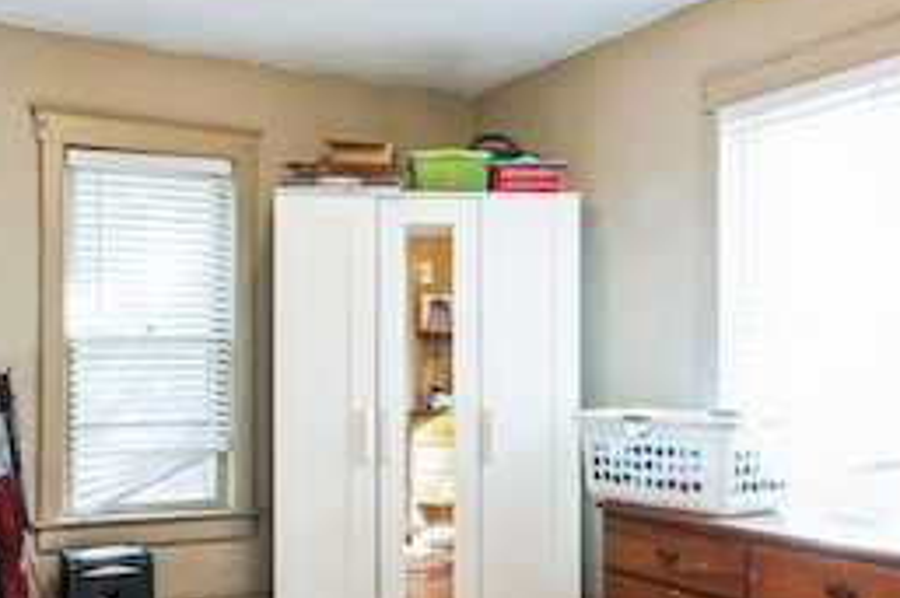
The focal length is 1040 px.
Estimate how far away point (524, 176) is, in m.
4.008
